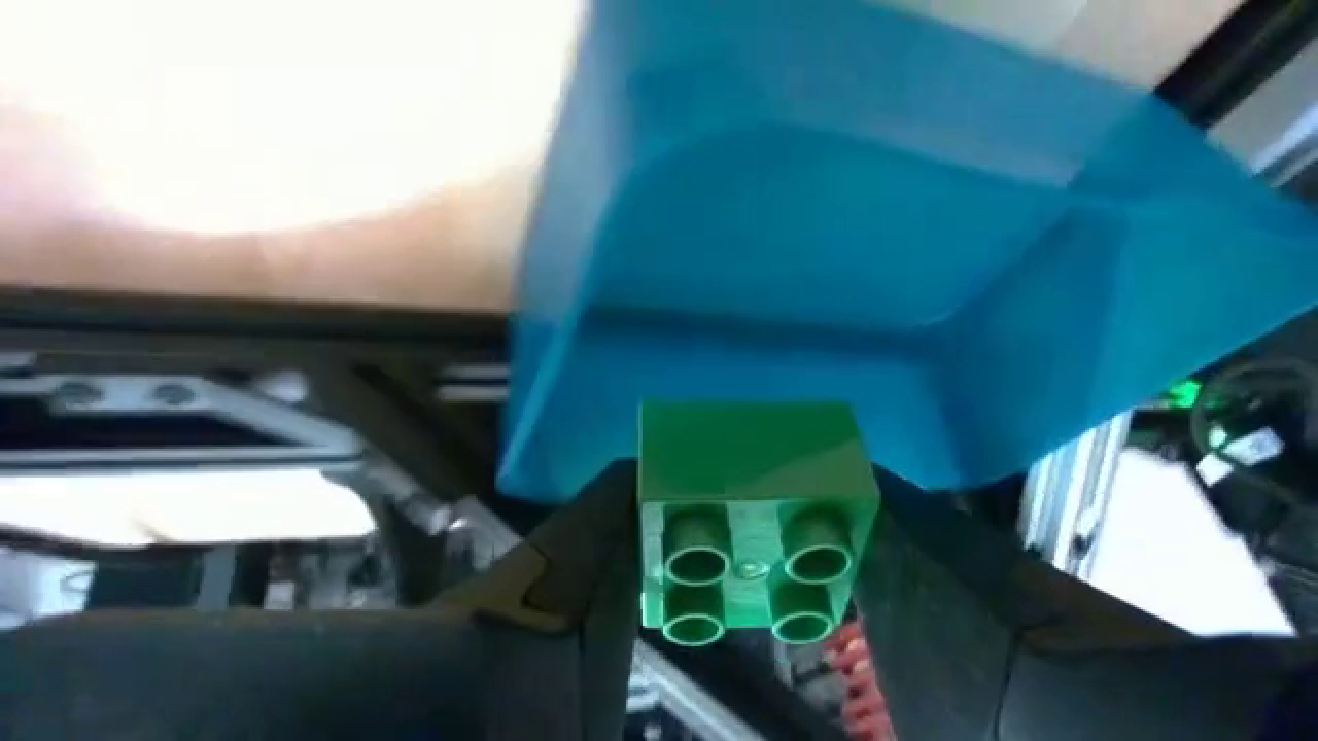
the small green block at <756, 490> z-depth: 8.3 centimeters
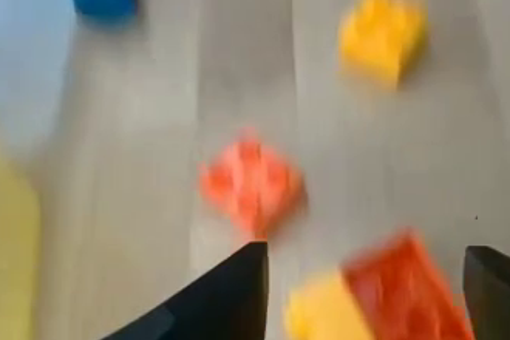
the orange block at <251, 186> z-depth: 19.9 centimeters
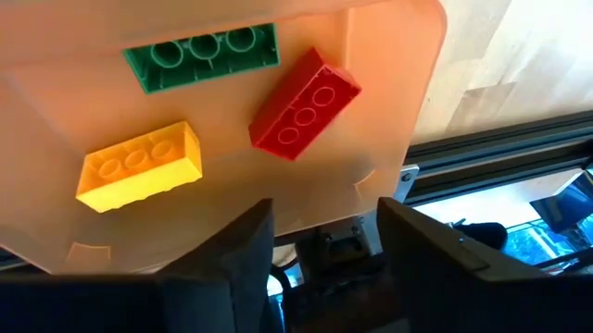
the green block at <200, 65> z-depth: 13.8 centimeters
